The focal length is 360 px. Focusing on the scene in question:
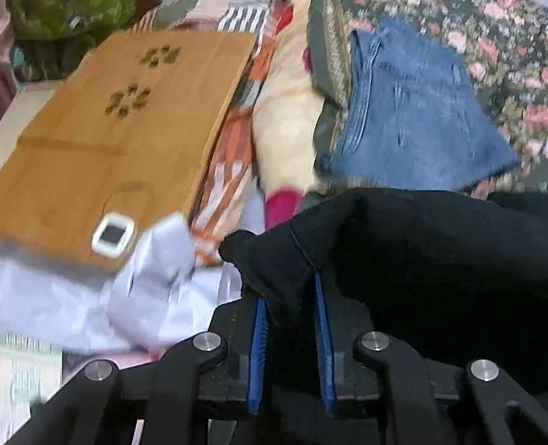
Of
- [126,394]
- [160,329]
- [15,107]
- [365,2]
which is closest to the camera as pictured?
[126,394]

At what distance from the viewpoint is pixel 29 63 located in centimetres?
119.4

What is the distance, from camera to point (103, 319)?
1.249 ft

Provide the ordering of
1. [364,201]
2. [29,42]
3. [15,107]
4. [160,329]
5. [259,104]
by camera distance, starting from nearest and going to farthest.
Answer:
[364,201], [160,329], [259,104], [15,107], [29,42]

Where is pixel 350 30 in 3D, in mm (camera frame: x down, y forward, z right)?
(-318, 524, 127)

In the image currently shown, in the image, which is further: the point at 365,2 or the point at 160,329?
the point at 365,2

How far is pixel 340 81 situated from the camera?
0.47m

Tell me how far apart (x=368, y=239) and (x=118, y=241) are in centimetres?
29.4

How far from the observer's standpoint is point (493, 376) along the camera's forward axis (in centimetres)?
6.2

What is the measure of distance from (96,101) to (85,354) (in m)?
0.38

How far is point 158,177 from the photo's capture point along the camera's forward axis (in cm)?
40.8

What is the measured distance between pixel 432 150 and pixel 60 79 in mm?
1618

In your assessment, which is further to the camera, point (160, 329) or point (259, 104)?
point (259, 104)

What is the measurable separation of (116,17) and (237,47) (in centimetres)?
78.2

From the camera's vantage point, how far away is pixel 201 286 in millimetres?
372

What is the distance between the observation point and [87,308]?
39.2cm

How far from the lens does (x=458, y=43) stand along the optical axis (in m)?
0.53

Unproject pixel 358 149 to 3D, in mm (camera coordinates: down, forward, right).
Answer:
(-83, 395, 96)

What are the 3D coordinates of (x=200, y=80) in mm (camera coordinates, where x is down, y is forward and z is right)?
(-220, 521, -118)

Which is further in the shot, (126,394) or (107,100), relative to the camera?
(107,100)

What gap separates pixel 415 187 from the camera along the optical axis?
1.267 feet

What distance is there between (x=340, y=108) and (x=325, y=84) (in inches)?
1.76

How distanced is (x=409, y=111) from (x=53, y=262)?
1.728 ft
